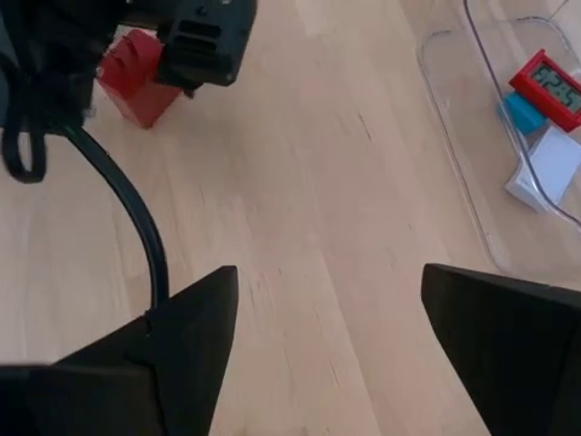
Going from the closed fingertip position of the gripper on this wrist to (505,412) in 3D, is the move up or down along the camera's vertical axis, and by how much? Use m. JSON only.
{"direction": "down", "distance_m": 0.018}

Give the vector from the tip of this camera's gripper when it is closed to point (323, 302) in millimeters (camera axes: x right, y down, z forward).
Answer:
(11, 43, 177)

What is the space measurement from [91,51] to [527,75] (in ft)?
1.009

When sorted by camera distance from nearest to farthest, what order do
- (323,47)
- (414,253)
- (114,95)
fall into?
1. (114,95)
2. (414,253)
3. (323,47)

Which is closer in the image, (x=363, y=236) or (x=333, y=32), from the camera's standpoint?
(x=363, y=236)

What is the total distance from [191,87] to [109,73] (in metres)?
0.073

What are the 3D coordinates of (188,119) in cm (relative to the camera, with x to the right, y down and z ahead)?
(-8.2, -7.9, 31.8)

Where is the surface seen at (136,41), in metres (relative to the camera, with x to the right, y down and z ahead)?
(-0.101, -0.115, 0.259)

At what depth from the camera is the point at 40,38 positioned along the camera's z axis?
0.561 feet

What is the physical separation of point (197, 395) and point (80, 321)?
238 mm

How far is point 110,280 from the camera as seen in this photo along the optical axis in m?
0.281

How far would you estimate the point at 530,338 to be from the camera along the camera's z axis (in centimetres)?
6.5

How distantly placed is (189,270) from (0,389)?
0.843 feet

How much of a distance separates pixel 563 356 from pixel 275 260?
239 millimetres

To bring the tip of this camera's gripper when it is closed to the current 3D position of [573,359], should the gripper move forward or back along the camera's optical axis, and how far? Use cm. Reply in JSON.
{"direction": "back", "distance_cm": 5.2}

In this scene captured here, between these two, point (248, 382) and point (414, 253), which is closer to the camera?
point (248, 382)

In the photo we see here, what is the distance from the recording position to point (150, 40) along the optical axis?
0.261m

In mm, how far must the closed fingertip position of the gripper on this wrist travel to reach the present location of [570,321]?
57

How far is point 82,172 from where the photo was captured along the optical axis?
30.1cm

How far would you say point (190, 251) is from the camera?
0.290 metres

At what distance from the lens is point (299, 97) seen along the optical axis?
0.328 m

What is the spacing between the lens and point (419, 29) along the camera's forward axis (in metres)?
0.354

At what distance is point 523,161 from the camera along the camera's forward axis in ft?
1.039

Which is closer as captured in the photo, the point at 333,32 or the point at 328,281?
the point at 328,281

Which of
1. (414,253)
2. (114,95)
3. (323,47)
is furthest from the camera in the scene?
(323,47)

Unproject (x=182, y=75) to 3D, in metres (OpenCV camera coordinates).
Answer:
(-0.058, -0.077, 0.213)

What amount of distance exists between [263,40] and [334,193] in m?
0.150
